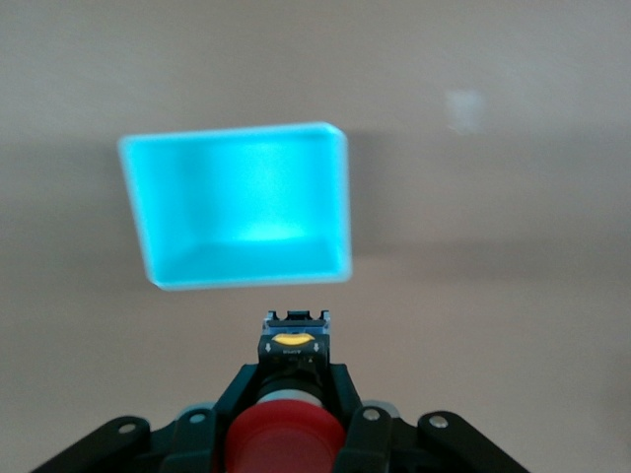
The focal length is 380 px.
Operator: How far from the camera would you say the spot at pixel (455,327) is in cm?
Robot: about 36.9 centimetres
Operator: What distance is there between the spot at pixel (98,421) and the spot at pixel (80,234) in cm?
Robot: about 20.8 centimetres
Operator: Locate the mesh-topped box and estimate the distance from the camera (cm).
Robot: I can't find the mesh-topped box in this picture.
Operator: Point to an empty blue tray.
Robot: (243,212)
